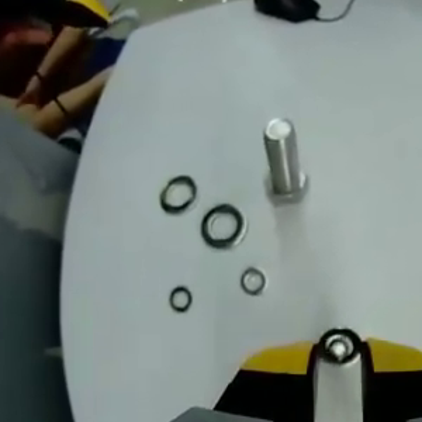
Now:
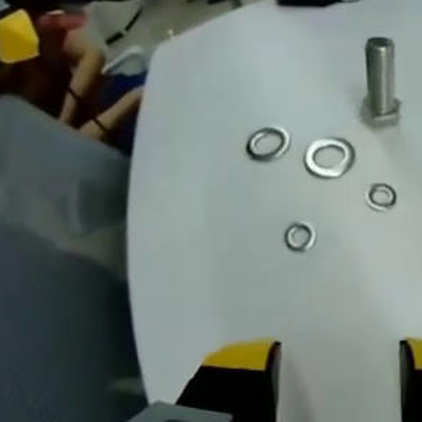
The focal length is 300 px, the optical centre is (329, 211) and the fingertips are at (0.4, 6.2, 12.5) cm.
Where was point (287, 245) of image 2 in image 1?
[171, 304]
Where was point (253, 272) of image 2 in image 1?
[143, 318]
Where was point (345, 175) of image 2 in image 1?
[233, 247]
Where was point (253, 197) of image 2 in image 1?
[155, 249]
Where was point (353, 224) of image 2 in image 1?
[226, 299]
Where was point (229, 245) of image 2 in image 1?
[130, 289]
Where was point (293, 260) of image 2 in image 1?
[172, 318]
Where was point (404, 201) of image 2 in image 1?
[274, 289]
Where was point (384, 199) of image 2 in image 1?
[255, 284]
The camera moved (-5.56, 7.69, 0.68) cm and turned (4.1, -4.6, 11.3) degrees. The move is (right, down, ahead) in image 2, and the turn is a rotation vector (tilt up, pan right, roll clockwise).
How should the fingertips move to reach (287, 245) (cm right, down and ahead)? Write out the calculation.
In image 1: (171, 304)
Lens distortion: too large to triangulate
Estimated depth ≈ 18.0 cm
Right of the camera = (x - centre x) * depth / focal length = (287 - 329) * 18.0 / 300 = -2.5 cm
Down from the camera = (y - centre y) * depth / focal length = (245 - 211) * 18.0 / 300 = 2.0 cm
Offset = (right, down, depth) - fingertips = (-2.5, 2.0, 18.0) - (0.4, 6.2, 12.5) = (-2.9, -4.2, 5.5) cm
Between the fingers? no
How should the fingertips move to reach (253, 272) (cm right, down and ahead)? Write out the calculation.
In image 1: (143, 318)
Lens distortion: too large to triangulate
Estimated depth ≈ 17.4 cm
Right of the camera = (x - centre x) * depth / focal length = (253 - 329) * 17.4 / 300 = -4.4 cm
Down from the camera = (y - centre y) * depth / focal length = (272 - 211) * 17.4 / 300 = 3.5 cm
Offset = (right, down, depth) - fingertips = (-4.4, 3.5, 17.4) - (0.4, 6.2, 12.5) = (-4.8, -2.7, 4.9) cm
Between the fingers? no
